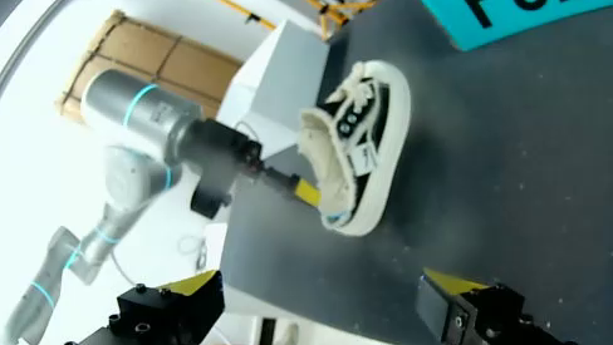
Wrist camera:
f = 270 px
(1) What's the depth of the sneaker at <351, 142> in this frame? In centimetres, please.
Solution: 31.3cm
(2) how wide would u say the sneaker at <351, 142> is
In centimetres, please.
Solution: 13.4cm
